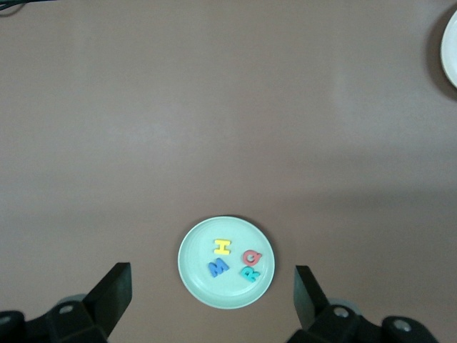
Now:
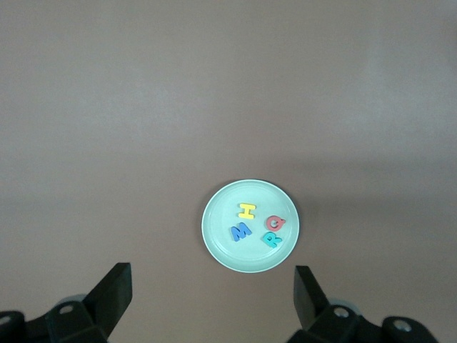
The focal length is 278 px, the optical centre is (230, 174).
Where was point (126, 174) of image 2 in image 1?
[104, 216]
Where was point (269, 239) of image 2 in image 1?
[247, 273]
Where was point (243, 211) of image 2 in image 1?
[218, 247]
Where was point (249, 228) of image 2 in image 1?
[226, 263]
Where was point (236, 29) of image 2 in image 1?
[198, 71]
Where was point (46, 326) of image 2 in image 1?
on the gripper
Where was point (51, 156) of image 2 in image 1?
[35, 202]
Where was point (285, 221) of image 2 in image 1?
[261, 254]
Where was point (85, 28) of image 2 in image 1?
[59, 83]
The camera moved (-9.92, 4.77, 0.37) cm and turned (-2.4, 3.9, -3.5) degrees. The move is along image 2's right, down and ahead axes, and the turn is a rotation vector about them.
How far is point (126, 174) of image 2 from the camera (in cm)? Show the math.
Same point in image 1: (104, 216)
Lens distortion: small
Without the rotation = (104, 216) rotated by (2.4, -3.9, 3.5) degrees = (79, 197)
Parallax in x = 79 − 126 = -47 px
Pixels from centre = 79 − 230 = -151 px
Depth = (focal length × move right − pixels from centre × move ahead) / parallax = (278 × (-9.92) − (-151) × 0.37) / (-47) = (-2757.76 − (-55.87)) / (-47) = -2701.89 / (-47) = 57.5 cm
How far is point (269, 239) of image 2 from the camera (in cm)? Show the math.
Same point in image 1: (247, 273)
Lens distortion: small
Without the rotation = (247, 273) rotated by (2.4, -3.9, 3.5) degrees = (222, 260)
Parallax in x = 222 − 269 = -47 px
Pixels from centre = 222 − 230 = -8 px
Depth = (focal length × move right − pixels from centre × move ahead) / parallax = (278 × (-9.92) − (-8) × 0.37) / (-47) = (-2757.76 − (-2.96)) / (-47) = -2754.8 / (-47) = 58.6 cm
